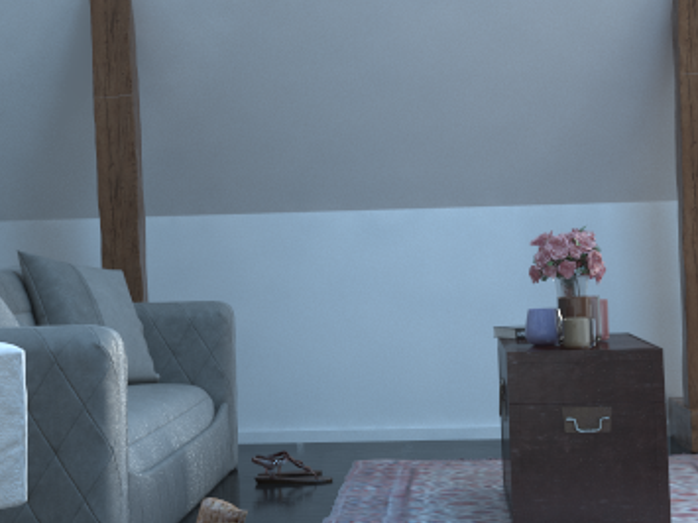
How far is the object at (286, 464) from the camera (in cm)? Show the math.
Edge pixels: (256, 475), (330, 478)
Real span: about 25.9 cm
Span in pixels = sqrt((330 - 256)^2 + (478 - 475)^2) = 74 px
Focal length: about 1740 px
Depth = focal length * real span / span in pixels = 1740 * 25.9 / 74 = 609.0 cm
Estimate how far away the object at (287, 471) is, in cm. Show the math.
Edge pixels: (254, 481), (331, 477)
Real span: about 26.3 cm
Span in pixels = sqrt((331 - 254)^2 + (481 - 477)^2) = 77 px
Depth = focal length * real span / span in pixels = 1740 * 26.3 / 77 = 594.3 cm
